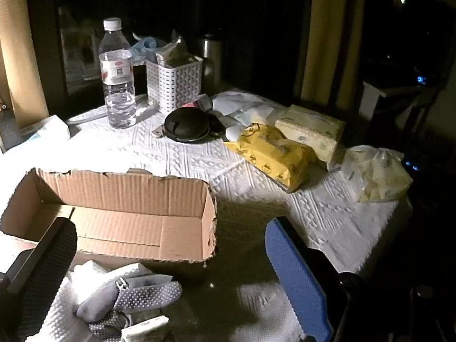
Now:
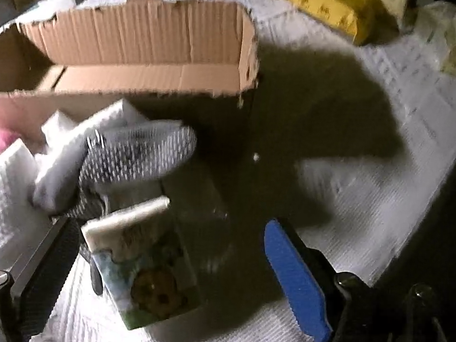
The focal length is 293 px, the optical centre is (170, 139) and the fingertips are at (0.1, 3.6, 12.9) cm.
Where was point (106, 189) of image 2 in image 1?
[130, 311]
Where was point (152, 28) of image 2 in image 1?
[143, 191]
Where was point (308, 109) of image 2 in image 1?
[247, 251]
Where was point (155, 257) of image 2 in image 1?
out of view
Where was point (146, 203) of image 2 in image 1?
[155, 319]
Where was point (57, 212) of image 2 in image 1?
[94, 322]
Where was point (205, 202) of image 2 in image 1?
[183, 315]
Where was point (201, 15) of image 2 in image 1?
[178, 187]
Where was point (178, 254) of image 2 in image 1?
out of view
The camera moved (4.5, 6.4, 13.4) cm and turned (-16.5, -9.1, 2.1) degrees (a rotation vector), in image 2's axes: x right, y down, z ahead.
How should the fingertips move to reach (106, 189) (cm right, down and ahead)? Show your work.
Same point in image 1: (130, 311)
Lens distortion: too large to triangulate
Depth by eye: about 15.8 cm
Right of the camera = (x - centre x) * depth / focal length = (106 - 170) * 15.8 / 293 = -3.5 cm
Down from the camera = (y - centre y) * depth / focal length = (189 - 139) * 15.8 / 293 = 2.7 cm
Offset = (right, down, depth) - fingertips = (-3.5, 2.7, 15.8) - (0.1, 3.6, 12.9) = (-3.6, -0.9, 2.9) cm
Between the fingers? no
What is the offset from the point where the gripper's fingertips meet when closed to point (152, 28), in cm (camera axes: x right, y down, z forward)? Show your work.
Same point in image 1: (143, 191)
Lens distortion: too large to triangulate
Depth by eye: about 26.9 cm
Right of the camera: about -1.8 cm
Down from the camera: about -10.8 cm
Offset = (right, down, depth) - fingertips = (-1.8, -10.8, 26.9) - (0.1, 3.6, 12.9) = (-1.9, -14.4, 14.0) cm
Between the fingers? no
